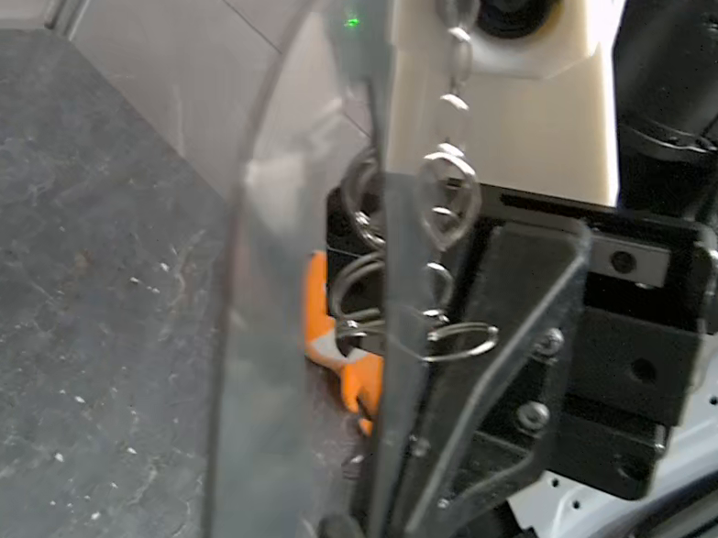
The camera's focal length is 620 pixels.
Determine whether pixel column 576, row 447 is positioned farther from the camera than pixel column 8, row 491. Write 1 for yes and 0 for no. -> 0
Estimate how far from the lens pixel column 501, row 376 is. -> About 5.4 in.
Depth check: which is nearer the camera, pixel column 138, row 441 or pixel column 630, row 403? -> Pixel column 630, row 403.
ok so pixel column 594, row 369 and pixel column 57, row 424, which one is further away from the camera in this shot -> Pixel column 57, row 424.
